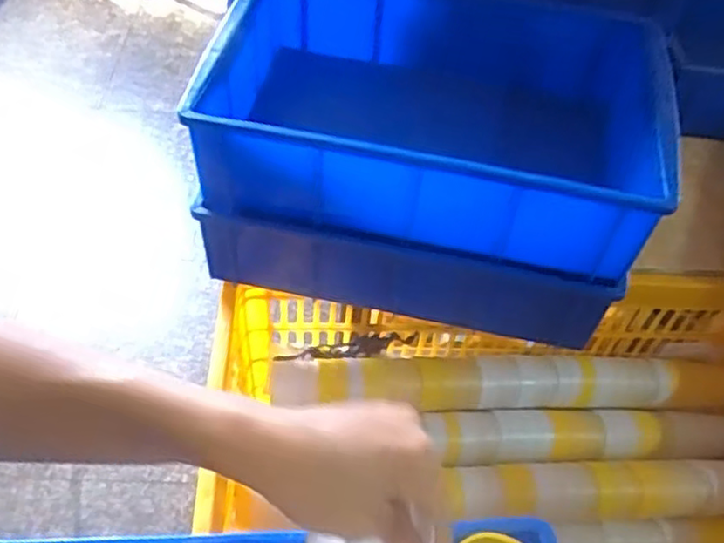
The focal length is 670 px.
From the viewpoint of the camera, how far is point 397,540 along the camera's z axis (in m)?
0.345

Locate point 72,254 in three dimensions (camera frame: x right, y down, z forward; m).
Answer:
(-0.874, -0.047, 2.055)

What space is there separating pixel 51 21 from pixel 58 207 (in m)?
0.640

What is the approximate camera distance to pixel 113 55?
7.392 feet

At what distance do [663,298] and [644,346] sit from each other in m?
0.094

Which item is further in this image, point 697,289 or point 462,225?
point 697,289

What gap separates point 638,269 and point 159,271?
1.457 meters

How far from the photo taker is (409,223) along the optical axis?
0.599 m

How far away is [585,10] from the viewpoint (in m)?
0.673

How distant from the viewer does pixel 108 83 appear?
2187mm

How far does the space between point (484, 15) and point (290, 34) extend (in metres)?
0.212

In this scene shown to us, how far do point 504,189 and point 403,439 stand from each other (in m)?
0.269

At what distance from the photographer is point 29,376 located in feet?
1.035

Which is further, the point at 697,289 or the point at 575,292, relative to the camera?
the point at 697,289

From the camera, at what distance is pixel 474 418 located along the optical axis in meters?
0.751

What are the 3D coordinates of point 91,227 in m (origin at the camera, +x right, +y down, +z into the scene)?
(-0.819, -0.131, 2.060)

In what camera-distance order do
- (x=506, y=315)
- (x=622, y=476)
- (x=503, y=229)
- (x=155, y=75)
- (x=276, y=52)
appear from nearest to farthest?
1. (x=503, y=229)
2. (x=506, y=315)
3. (x=622, y=476)
4. (x=276, y=52)
5. (x=155, y=75)

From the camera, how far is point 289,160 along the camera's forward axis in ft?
1.841

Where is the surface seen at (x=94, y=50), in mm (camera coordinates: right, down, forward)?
(-873, -720, 2265)

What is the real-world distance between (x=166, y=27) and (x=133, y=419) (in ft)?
7.592

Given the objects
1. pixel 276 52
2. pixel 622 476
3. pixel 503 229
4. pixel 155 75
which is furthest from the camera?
pixel 155 75

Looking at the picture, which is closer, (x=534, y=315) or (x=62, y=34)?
(x=534, y=315)

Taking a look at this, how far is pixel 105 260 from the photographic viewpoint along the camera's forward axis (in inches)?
79.28
